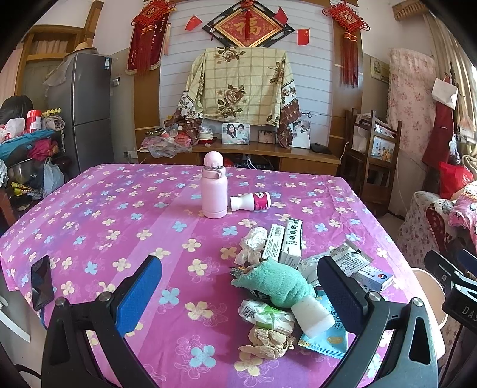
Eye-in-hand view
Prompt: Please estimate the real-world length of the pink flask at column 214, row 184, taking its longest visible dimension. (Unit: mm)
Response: 171 millimeters.

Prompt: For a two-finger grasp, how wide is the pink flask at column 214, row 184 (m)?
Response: 0.065 meters.

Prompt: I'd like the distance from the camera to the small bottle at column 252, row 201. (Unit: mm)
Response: 494 millimeters.

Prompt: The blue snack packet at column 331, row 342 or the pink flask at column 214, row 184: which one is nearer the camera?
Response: The blue snack packet.

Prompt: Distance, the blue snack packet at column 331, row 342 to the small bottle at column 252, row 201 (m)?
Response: 0.388 meters.

